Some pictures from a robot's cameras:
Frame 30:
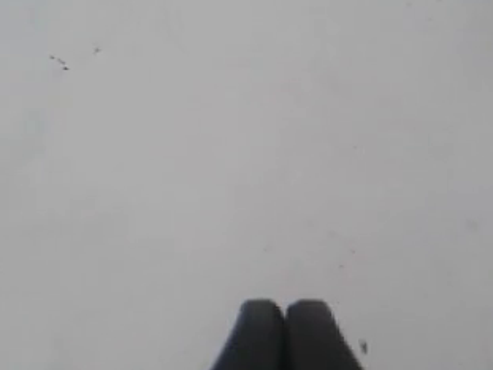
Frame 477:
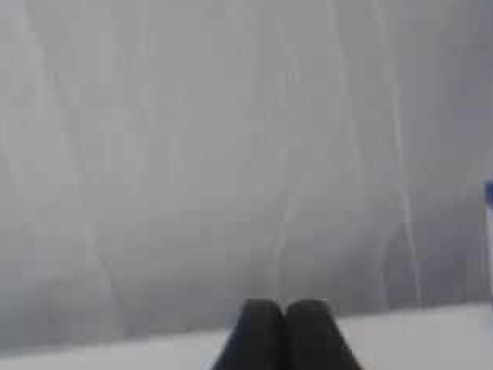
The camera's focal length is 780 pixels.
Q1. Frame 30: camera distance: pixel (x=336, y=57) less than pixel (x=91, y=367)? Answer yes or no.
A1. no

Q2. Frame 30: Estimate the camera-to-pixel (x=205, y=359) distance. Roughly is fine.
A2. Looks like 22 centimeters.

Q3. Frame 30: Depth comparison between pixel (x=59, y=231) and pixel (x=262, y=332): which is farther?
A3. Farther: pixel (x=59, y=231)

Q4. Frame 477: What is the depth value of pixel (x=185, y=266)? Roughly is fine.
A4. 80 centimeters, roughly.

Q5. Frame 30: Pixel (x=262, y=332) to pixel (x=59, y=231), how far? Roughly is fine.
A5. ~14 centimeters

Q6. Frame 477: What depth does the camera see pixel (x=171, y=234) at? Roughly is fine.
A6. Roughly 78 centimeters.

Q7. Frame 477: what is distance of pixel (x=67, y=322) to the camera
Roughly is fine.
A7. It's roughly 82 centimeters from the lens.

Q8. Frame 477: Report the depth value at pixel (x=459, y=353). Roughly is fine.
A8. About 67 centimeters.

